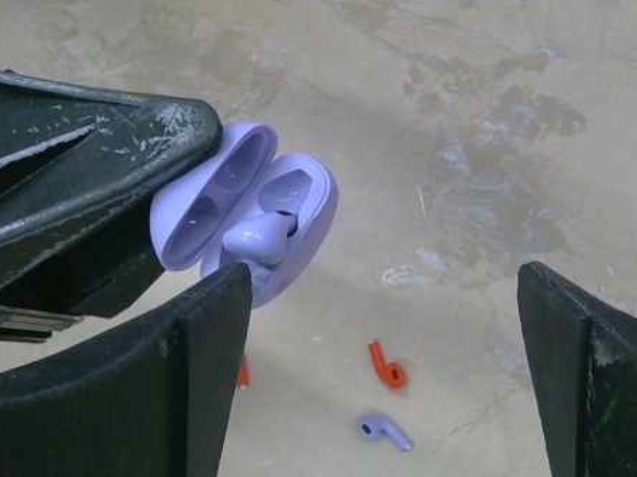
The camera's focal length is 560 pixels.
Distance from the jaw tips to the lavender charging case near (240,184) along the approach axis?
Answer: 2.5 cm
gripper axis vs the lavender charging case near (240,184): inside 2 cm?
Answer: no
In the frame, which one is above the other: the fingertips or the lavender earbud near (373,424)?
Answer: the fingertips
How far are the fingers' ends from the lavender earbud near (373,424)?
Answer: 20.2 cm
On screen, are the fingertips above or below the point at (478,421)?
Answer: above
